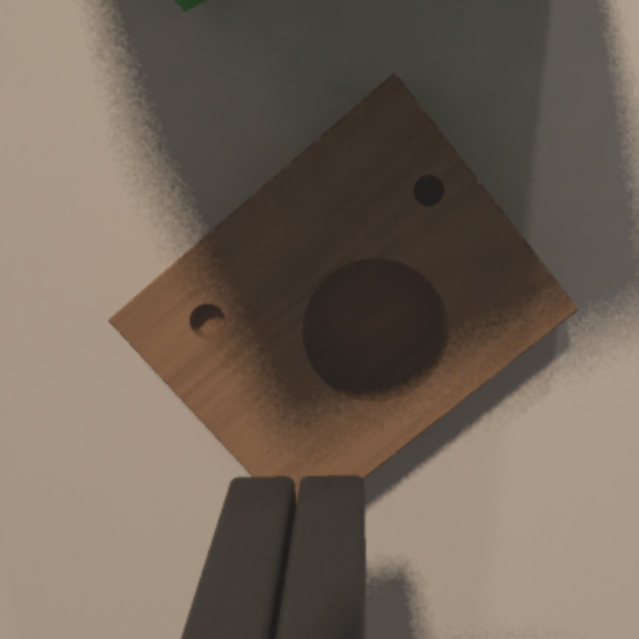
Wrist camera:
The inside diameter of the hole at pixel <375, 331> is 27 millimeters.
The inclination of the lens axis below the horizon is 79°.
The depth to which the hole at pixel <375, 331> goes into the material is 11 millimeters.
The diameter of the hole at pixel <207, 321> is 7 millimeters.
